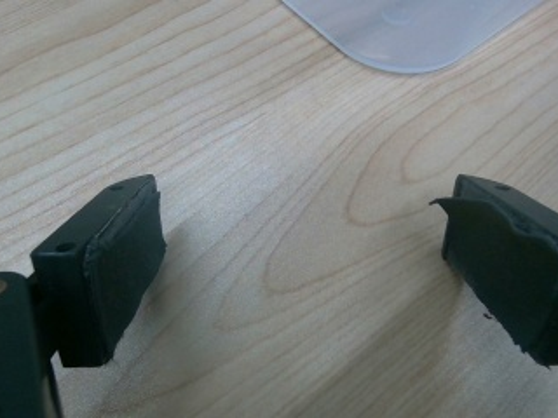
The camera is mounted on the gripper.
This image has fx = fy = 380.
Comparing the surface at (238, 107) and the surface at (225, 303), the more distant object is the surface at (238, 107).
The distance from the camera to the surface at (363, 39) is 13.6 cm.
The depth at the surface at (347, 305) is 9.7 cm.
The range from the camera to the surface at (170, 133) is 11.9 cm.
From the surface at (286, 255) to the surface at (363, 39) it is 8.5 cm.
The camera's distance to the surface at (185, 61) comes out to 13.1 cm.
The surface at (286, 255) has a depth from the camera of 10.3 cm.
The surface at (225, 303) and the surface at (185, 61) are 8.5 cm apart.
